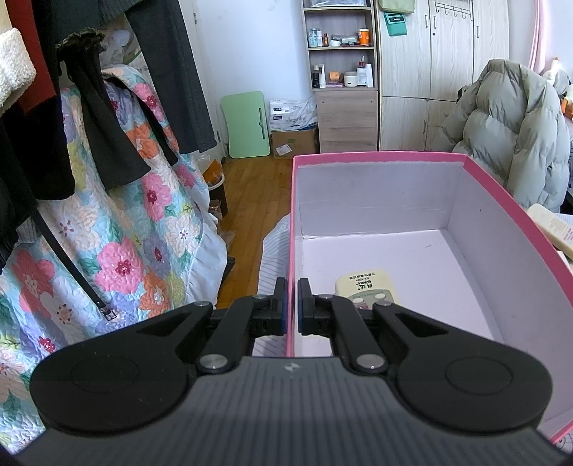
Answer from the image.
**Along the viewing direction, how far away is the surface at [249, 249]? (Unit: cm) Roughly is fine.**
Roughly 140 centimeters.

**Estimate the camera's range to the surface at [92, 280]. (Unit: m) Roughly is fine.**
Looks like 0.52 meters.

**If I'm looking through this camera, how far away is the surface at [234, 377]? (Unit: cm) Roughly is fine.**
5 centimeters, roughly.

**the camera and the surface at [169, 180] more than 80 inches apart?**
No.

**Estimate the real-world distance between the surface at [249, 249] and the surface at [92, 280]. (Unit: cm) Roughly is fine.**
My estimate is 92 centimeters.

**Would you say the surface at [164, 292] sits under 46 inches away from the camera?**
Yes.

